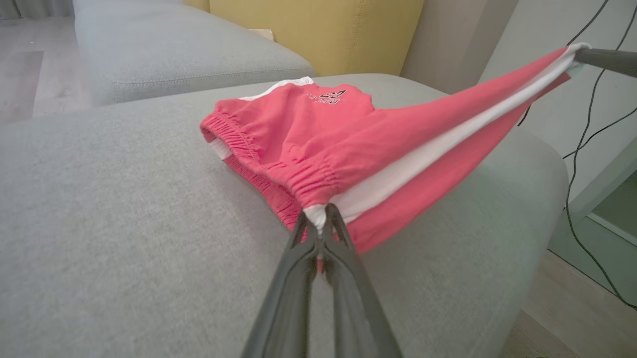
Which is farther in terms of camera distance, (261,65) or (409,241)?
(261,65)

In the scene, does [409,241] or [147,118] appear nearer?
[409,241]

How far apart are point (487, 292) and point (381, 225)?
0.151 meters

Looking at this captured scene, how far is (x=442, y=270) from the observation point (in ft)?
0.661

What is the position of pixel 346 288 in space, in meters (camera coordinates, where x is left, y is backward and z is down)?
(-0.008, -0.067, 0.027)

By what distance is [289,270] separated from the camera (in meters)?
0.071

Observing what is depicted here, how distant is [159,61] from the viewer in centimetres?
52.3

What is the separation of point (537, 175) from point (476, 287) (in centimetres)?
27.4

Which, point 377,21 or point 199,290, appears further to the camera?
point 377,21

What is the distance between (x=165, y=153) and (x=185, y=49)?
498 millimetres

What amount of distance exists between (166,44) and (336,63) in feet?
1.523

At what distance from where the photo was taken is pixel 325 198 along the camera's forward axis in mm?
103

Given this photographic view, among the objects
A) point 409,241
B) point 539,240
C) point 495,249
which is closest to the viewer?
point 409,241

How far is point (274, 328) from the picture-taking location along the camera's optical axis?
5.5cm

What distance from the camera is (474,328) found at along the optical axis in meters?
0.178

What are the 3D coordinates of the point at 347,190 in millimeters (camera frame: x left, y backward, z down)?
(-14, -118, 0)

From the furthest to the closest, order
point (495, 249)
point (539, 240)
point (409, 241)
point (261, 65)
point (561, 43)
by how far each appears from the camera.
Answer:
point (561, 43) → point (261, 65) → point (539, 240) → point (495, 249) → point (409, 241)

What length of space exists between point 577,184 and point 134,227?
121.1 cm

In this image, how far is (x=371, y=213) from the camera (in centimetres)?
12.7

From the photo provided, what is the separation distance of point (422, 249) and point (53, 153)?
0.348 metres

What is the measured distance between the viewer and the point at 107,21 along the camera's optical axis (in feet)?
2.408

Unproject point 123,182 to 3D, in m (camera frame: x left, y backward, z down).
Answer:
(0.161, -0.197, -0.006)

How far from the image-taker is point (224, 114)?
0.664 feet
